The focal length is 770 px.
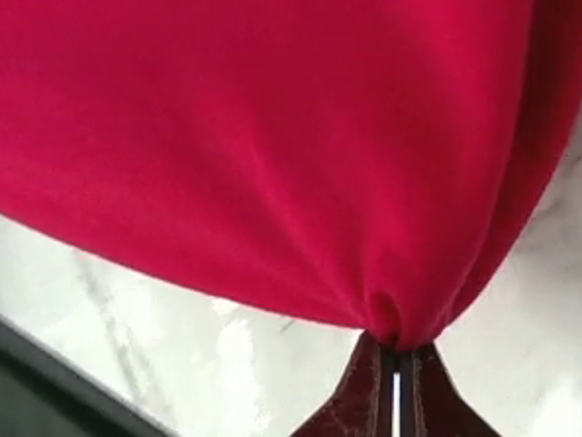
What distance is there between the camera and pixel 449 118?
5.51 inches

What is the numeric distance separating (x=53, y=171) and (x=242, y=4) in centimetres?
6.4

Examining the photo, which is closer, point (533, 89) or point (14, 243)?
point (533, 89)

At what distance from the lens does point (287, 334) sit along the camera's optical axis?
0.755ft

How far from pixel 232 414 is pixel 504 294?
13.1 centimetres

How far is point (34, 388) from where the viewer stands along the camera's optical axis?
377 millimetres

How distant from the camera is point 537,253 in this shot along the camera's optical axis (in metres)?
0.158

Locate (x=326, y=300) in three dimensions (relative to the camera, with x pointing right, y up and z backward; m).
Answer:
(0.008, -0.017, -0.158)

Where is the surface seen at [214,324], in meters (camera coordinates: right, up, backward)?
(-0.024, -0.035, -0.256)

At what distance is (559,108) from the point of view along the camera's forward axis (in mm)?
139

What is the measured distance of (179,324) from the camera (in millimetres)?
272

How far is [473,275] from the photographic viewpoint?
144mm

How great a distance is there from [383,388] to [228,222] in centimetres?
7.0

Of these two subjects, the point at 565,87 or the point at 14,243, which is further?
the point at 14,243

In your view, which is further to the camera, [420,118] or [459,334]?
[459,334]

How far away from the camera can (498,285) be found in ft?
0.555

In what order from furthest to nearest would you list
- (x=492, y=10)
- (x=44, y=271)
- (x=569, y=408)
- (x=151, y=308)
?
(x=44, y=271) → (x=151, y=308) → (x=569, y=408) → (x=492, y=10)

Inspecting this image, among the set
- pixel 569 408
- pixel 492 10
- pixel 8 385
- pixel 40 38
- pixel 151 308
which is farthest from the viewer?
pixel 8 385

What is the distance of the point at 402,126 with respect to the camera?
0.475 feet

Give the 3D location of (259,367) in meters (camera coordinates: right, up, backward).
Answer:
(-0.009, -0.047, -0.247)

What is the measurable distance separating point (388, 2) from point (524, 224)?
51 millimetres

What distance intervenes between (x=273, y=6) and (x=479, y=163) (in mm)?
58

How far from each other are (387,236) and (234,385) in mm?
135
